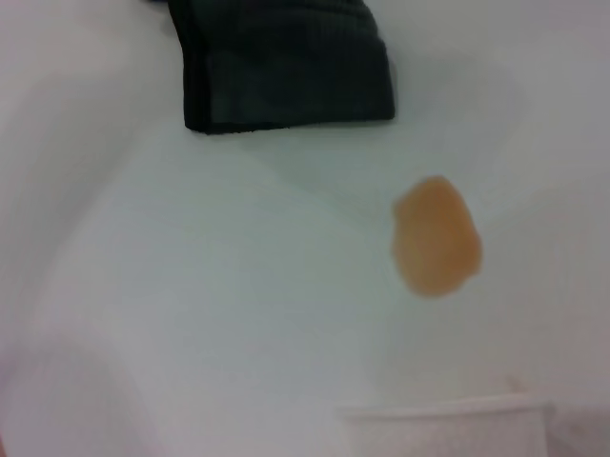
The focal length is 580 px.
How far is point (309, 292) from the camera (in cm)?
24.8
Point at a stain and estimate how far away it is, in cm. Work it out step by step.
Location: (436, 236)
Edge pixels: (412, 188), (454, 290)
Apparent span = √((454 - 412)² + (290 - 188)²) = 110 px
Physical span ≈ 5.0 cm
Distance from the camera = focal length × physical span / apparent span = 580 × 5.0 / 110 = 26.4 cm
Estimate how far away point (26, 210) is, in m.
0.283
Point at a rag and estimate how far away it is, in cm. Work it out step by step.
Location: (285, 68)
Edge pixels: (184, 67), (386, 51)
Apparent span = √((386 - 184)² + (67 - 51)²) = 203 px
Physical span ≈ 10.4 cm
Distance from the camera = focal length × physical span / apparent span = 580 × 10.4 / 203 = 29.7 cm
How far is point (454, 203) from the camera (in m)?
0.257
